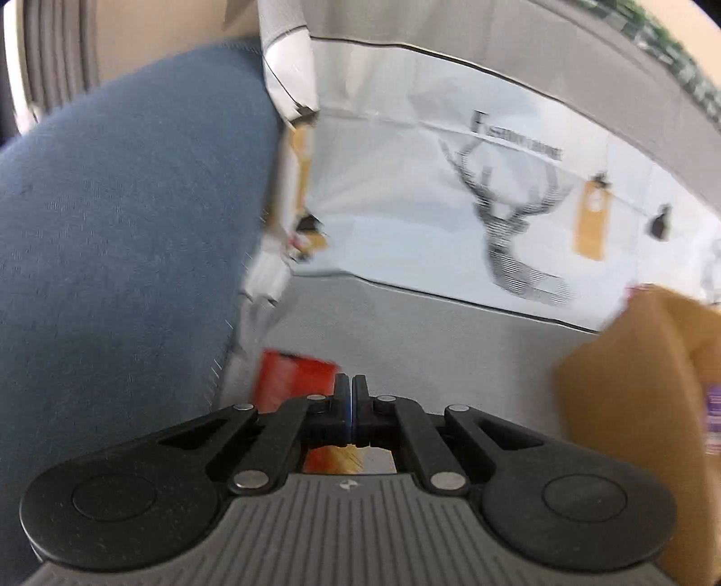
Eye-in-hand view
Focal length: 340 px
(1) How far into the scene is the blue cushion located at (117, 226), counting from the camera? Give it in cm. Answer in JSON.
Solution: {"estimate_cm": 10.4}
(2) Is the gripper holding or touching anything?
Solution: A red item is just behind the fingers, but it isn't clear whether they are touching it.
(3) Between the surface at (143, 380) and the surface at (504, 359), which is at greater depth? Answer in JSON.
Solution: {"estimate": "surface at (504, 359)"}
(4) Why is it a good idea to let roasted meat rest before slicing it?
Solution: Resting helps the meat keep more of its juices when it is cut.
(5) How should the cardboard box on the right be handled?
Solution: Grip it gently by an edge and keep it upright so that nothing inside falls out.
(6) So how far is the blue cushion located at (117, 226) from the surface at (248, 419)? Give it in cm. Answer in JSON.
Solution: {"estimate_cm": 8.8}
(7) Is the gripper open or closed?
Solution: It looks closed.
